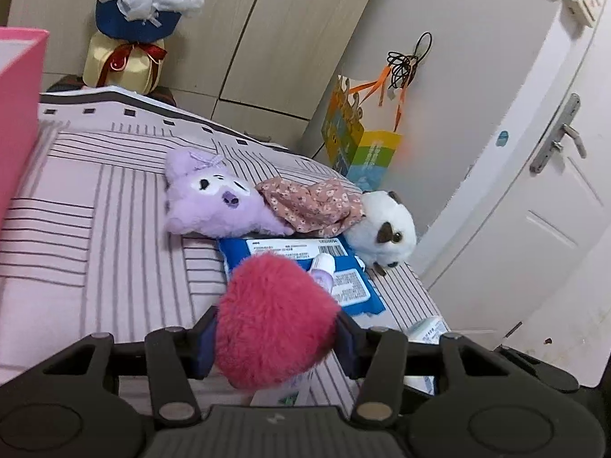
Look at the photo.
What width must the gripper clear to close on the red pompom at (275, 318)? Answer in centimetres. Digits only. 4.8
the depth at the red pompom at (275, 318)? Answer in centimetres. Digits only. 13.2
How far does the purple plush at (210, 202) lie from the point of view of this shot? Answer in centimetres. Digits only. 23.8
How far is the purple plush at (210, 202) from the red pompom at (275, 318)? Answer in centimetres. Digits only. 12.9
